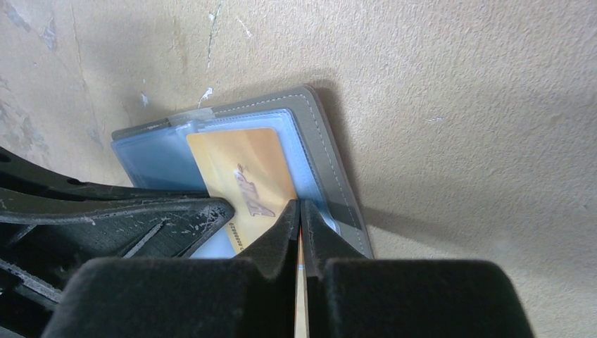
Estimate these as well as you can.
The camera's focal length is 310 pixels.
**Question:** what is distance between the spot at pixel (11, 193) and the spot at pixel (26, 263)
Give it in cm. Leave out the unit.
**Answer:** 3.1

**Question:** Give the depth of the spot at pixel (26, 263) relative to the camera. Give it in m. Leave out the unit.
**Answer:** 0.131

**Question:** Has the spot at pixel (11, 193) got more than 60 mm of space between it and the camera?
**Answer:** yes

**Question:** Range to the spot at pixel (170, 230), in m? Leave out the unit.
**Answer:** 0.160

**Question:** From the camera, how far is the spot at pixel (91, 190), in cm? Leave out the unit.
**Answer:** 15.5

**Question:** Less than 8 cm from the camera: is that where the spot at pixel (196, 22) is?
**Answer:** no

